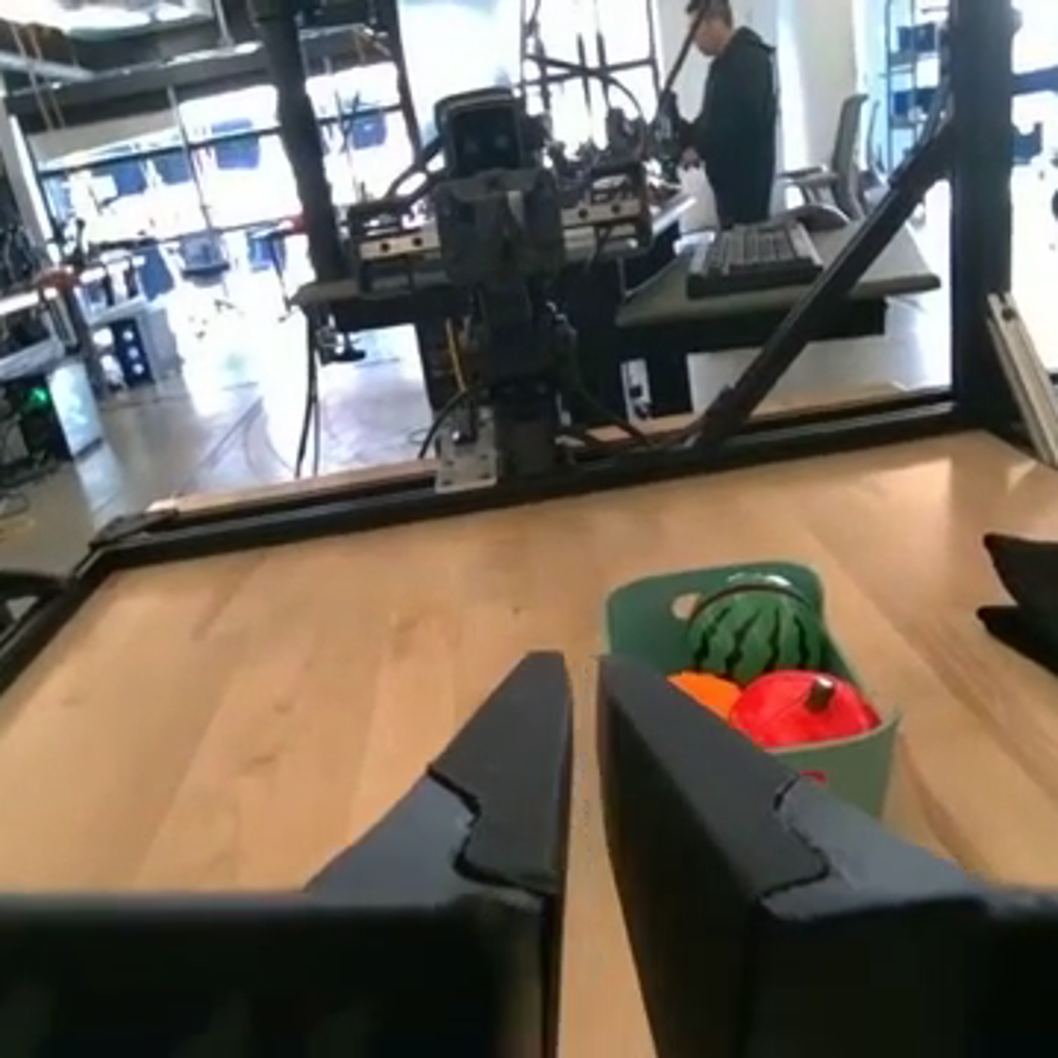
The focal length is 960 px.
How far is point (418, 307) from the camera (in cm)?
117.7
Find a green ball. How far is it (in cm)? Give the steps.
Pixel: (759, 633)
Opposite edges: (689, 643), (815, 614)
Size in pixels = sqrt((815 - 689)**2 + (643 - 614)**2) = 129 px
Actual size ~ 5.7 cm
Depth = focal length * actual size / size in pixels = 960 * 5.7 / 129 = 42.4 cm
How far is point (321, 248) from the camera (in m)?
1.163
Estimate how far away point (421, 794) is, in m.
0.072
